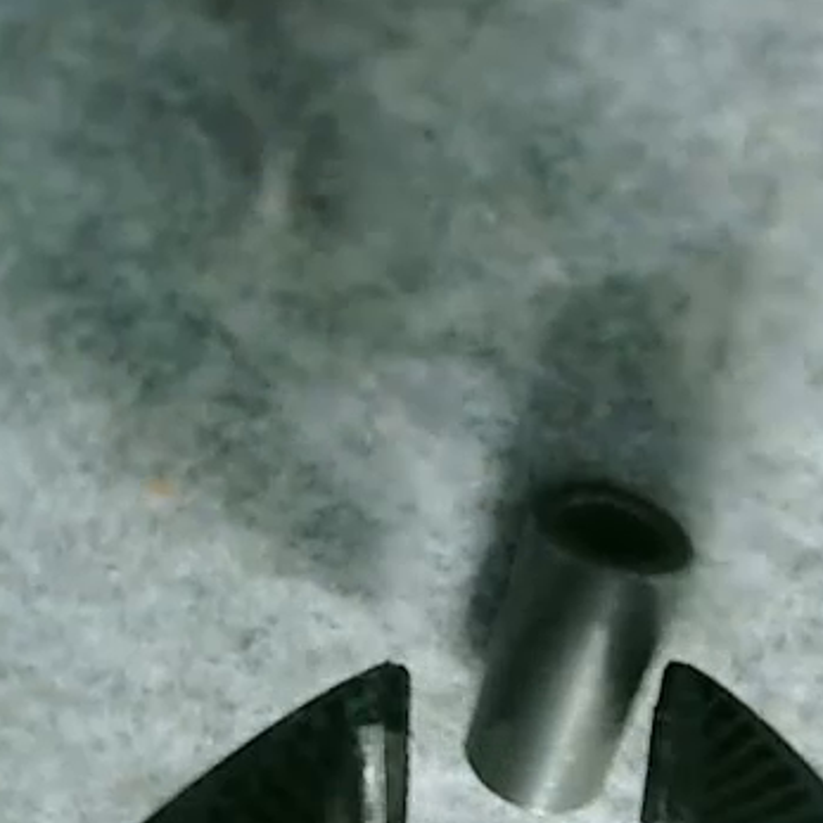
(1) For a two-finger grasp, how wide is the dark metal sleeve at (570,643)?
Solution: 1.6 cm.
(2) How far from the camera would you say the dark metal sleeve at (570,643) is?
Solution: 10.5 cm.
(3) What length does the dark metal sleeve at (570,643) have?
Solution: 3.6 cm.
